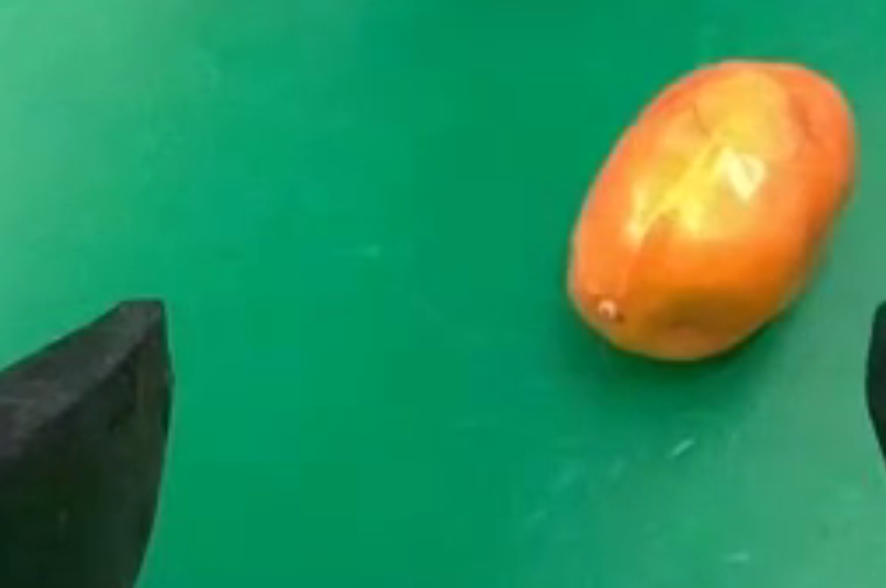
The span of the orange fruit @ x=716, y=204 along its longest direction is 84 mm.
